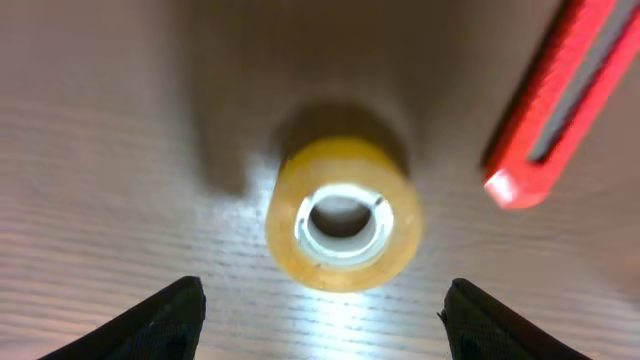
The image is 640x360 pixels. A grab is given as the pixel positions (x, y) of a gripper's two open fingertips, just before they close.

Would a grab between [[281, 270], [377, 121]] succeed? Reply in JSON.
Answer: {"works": true}

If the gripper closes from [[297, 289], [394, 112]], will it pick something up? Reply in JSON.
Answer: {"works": true}

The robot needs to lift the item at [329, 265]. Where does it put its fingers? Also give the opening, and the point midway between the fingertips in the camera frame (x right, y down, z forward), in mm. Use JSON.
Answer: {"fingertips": [[243, 229], [437, 191]], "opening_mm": 77, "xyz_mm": [7, 12, 127]}

